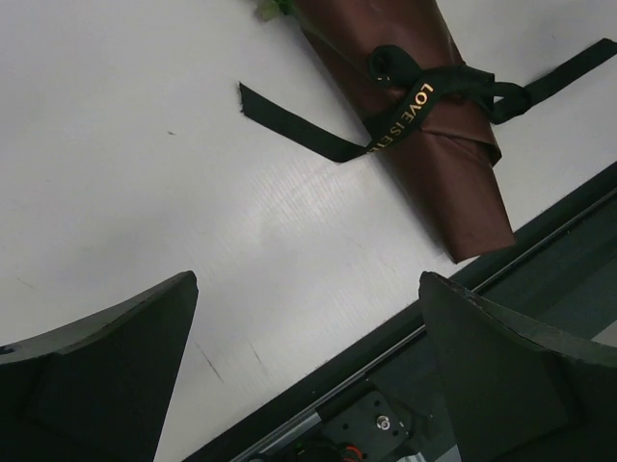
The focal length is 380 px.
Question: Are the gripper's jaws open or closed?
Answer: They are open

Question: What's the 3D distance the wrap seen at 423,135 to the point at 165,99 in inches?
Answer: 9.3

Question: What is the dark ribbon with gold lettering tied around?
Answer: The ribbon is tied around the brown wrapping.

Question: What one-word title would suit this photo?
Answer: Bouquet

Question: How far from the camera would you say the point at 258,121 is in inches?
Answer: 14.3

